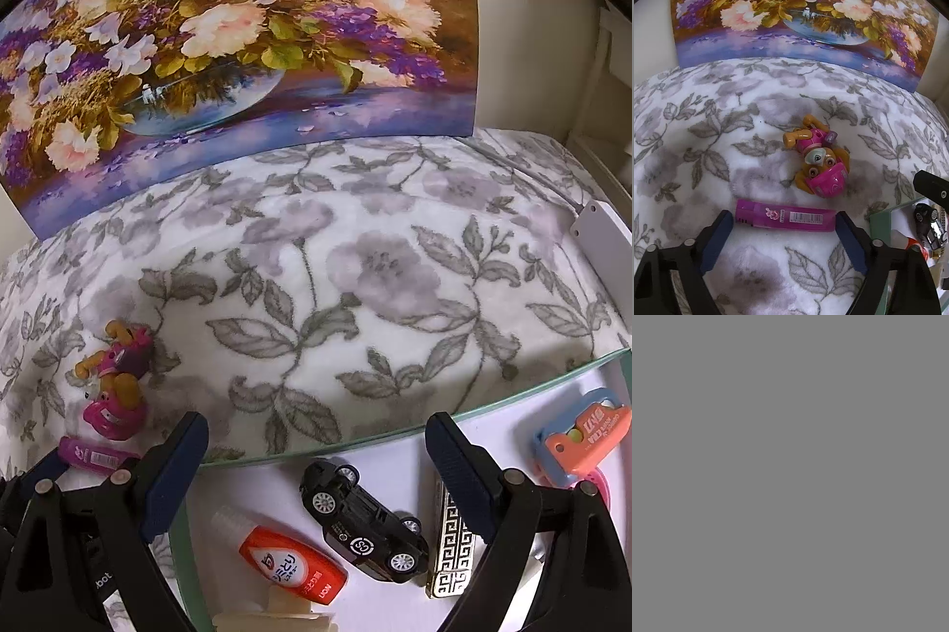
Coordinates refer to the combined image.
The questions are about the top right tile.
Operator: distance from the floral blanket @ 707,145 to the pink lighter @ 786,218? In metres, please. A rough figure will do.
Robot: 0.10
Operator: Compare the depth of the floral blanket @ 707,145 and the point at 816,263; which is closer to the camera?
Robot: point at 816,263
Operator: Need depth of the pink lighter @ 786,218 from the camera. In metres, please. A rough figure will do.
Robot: 0.10
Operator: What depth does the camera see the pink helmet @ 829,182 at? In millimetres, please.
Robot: 99
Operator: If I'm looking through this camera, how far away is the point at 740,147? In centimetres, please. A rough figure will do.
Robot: 14
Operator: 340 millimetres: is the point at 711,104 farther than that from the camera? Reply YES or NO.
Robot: NO.
